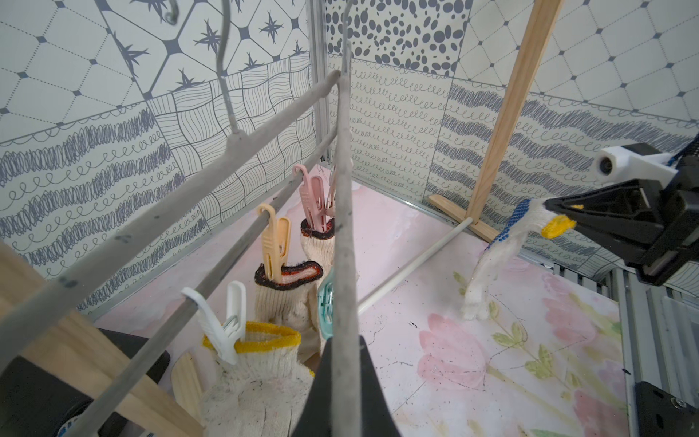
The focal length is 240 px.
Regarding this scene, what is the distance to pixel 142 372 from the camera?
0.138 meters

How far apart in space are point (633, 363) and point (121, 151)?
82.8 cm

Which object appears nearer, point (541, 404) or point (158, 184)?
point (541, 404)

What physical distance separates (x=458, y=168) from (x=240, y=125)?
494 millimetres

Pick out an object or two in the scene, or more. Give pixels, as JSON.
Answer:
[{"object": "grey hanger", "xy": [343, 227]}]

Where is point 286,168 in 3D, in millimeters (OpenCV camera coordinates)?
(-165, -118, 696)

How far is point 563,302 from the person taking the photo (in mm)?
428

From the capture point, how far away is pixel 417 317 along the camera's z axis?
412 mm

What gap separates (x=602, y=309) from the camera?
1.372 ft

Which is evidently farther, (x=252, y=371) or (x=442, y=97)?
(x=442, y=97)

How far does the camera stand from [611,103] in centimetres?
36.5

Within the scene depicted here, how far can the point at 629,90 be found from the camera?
0.347m

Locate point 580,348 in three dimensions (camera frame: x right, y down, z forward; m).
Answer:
(0.362, 0.195, 0.376)

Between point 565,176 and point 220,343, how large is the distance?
581 mm

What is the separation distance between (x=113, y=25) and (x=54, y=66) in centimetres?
8.5

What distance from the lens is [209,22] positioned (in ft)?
1.356

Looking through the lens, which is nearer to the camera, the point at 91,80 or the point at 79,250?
the point at 91,80

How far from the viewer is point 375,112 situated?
0.620 metres
